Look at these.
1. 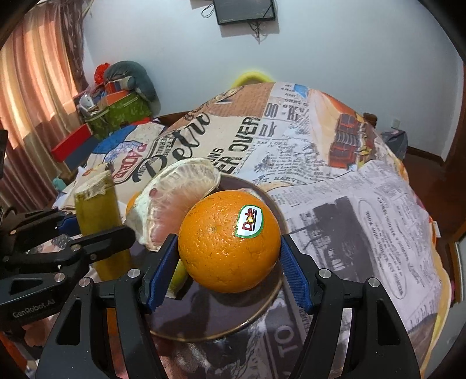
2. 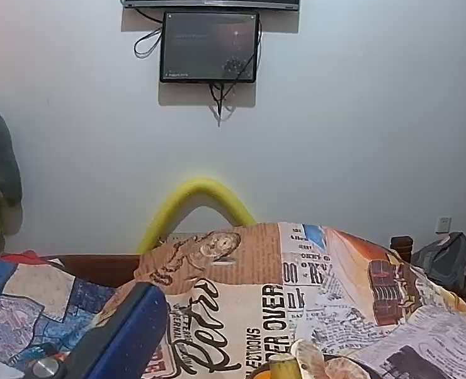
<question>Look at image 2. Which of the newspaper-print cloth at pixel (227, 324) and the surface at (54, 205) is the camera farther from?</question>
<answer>surface at (54, 205)</answer>
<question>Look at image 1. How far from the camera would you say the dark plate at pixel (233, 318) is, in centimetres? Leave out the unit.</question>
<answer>11.5</answer>
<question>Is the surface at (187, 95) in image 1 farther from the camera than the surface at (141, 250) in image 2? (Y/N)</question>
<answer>N</answer>
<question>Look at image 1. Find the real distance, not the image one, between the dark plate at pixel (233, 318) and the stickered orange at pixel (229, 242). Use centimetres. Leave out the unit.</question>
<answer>7.6</answer>
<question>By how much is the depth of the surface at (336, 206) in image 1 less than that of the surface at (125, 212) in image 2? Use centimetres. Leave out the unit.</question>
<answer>153.2</answer>
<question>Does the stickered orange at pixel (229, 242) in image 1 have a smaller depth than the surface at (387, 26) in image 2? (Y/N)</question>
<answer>Y</answer>
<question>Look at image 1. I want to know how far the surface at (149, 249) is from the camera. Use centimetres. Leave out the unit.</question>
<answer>13.5</answer>
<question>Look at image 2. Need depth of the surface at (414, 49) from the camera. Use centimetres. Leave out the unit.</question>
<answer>159.0</answer>
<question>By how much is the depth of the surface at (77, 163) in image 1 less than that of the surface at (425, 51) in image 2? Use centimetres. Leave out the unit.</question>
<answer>82.0</answer>
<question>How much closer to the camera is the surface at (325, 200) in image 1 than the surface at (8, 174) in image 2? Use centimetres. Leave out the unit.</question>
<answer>133.4</answer>
